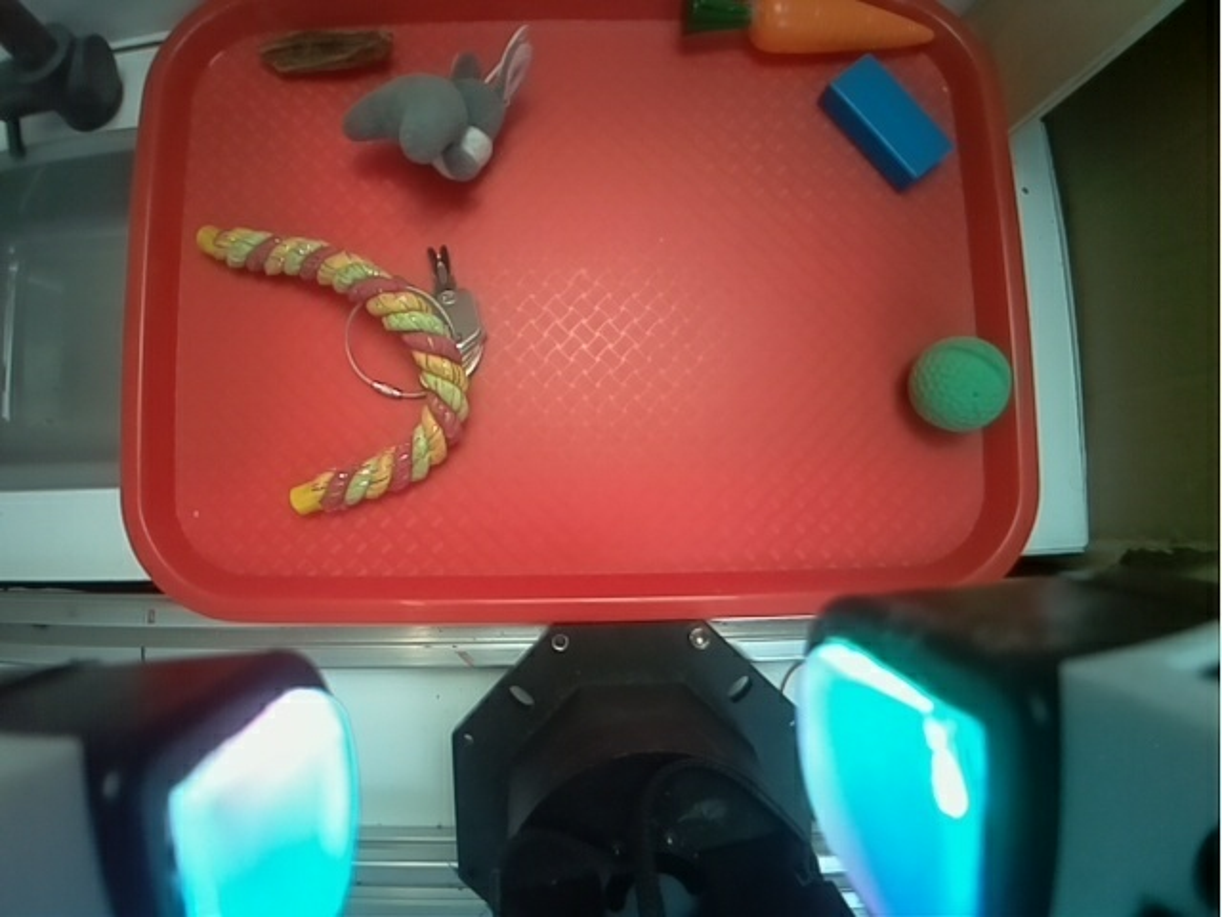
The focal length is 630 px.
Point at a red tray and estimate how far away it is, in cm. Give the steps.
Pixel: (573, 562)
Edge pixels: (128, 311), (1024, 311)
Span in pixels = 1024 - 128 = 896 px
Actual span ~ 42.1 cm
Distance = focal length * actual span / span in pixels = 630 * 42.1 / 896 = 29.6 cm
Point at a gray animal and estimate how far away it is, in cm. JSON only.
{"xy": [434, 113], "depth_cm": 24.7}
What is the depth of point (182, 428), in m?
0.289
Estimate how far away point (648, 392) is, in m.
0.297
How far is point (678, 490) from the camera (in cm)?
29.5
